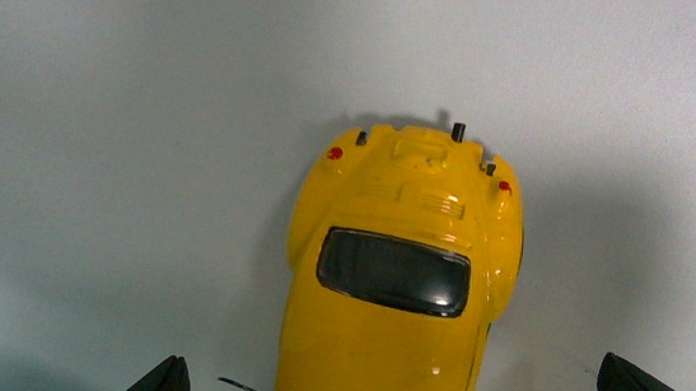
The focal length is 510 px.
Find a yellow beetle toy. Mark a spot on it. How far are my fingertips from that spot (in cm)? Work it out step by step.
Where the fingertips would meet: at (383, 360), depth ≈ 10.2 cm
Yellow beetle toy: at (392, 348), depth ≈ 8.5 cm
Forward = object depth − fingertip depth = 8.5 − 10.2 = -1.7 cm
Right of the fingertips ≈ 0.0 cm
Down from the fingertips ≈ -0.6 cm
Distance = √(forward² + right² + down²) = √((-1.7)² + 0.0² + (-0.6)²) = 1.8 cm
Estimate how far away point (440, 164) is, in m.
0.087
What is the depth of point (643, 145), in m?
0.097
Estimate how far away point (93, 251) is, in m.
0.139
